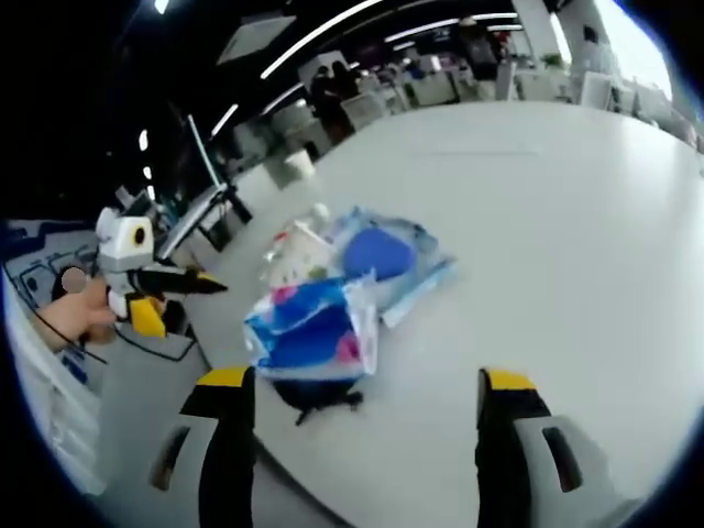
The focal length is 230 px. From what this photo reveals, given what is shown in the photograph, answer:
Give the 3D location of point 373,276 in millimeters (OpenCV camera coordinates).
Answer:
(10, 8, 212)

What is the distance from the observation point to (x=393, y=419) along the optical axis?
6.12 inches

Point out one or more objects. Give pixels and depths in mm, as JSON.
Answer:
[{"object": "bag", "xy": [380, 255], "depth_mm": 279}, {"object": "packet", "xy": [314, 330], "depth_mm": 199}]

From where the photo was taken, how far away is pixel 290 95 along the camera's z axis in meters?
3.645

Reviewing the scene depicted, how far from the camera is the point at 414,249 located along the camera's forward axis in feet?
0.872

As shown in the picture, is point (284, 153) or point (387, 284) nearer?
point (387, 284)

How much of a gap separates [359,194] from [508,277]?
13.19 inches

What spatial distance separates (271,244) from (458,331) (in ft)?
0.923

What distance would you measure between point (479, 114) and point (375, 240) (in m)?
0.652

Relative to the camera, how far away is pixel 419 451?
129mm

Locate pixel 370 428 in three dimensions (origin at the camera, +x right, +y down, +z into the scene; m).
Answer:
(0.006, 0.130, 0.157)

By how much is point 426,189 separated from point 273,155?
16.609ft

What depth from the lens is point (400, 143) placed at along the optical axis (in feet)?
1.940

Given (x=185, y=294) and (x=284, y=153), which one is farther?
(x=284, y=153)

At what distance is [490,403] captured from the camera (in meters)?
0.071

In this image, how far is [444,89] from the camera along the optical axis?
110.04 inches

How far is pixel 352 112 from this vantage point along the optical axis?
2390 mm

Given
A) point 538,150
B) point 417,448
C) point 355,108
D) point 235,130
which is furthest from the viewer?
point 235,130
